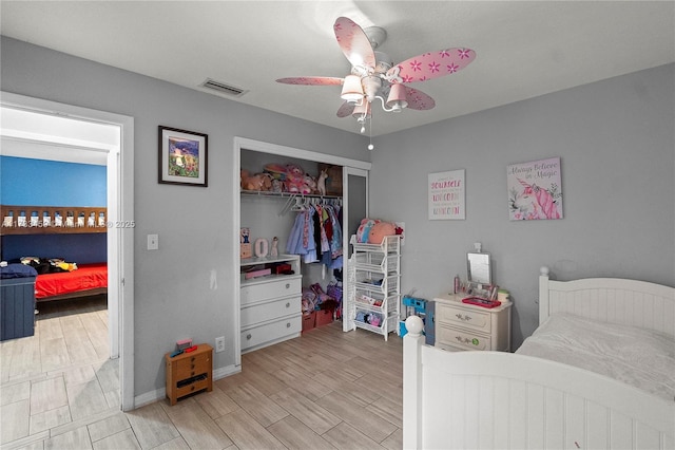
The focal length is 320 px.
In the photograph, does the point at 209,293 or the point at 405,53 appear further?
the point at 209,293

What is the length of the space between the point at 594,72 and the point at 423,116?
4.60ft

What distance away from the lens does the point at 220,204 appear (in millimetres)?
2854

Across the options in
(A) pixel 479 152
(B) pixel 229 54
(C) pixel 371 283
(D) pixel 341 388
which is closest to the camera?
(B) pixel 229 54

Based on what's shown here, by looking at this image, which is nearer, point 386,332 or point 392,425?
point 392,425

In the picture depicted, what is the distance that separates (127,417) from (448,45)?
325 centimetres

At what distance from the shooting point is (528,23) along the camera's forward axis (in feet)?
5.83

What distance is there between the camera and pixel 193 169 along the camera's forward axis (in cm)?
268

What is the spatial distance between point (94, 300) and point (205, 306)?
12.8ft

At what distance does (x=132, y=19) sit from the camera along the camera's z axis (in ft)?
5.78

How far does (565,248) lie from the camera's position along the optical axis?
107 inches

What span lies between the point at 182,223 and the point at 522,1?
2.62 meters

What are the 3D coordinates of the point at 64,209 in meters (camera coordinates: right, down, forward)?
(-4.39, -0.25, 5.23)

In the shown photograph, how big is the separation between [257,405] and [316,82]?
7.36ft

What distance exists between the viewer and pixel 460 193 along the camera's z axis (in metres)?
3.36

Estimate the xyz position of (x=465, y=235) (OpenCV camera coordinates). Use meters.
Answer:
(1.32, 0.10, 3.34)

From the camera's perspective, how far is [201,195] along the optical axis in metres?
2.74

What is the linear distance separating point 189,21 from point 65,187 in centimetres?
511

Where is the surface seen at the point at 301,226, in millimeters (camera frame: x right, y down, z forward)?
(-444, 19, 3963)

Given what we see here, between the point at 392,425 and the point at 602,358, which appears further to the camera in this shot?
the point at 392,425

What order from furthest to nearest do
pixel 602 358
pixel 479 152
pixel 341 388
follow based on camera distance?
pixel 479 152
pixel 341 388
pixel 602 358

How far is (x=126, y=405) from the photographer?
232 cm

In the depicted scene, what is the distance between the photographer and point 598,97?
2.52 meters
